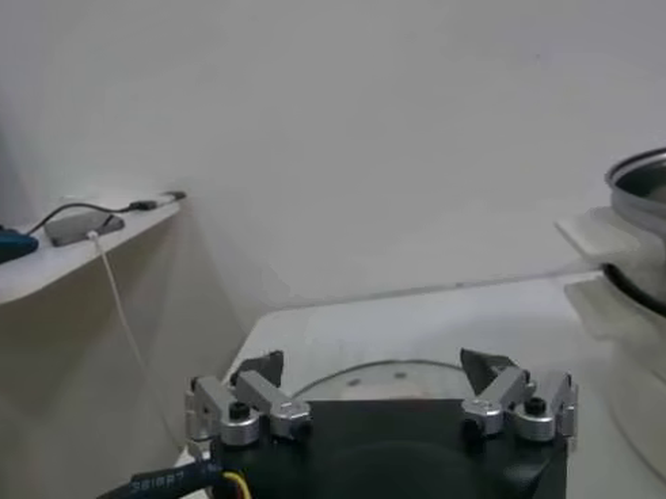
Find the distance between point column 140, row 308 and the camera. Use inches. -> 31.1
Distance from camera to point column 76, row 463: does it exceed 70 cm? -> Yes
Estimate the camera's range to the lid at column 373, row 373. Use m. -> 0.521
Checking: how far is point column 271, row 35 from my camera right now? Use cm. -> 63.1
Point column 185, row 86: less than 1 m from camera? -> Yes
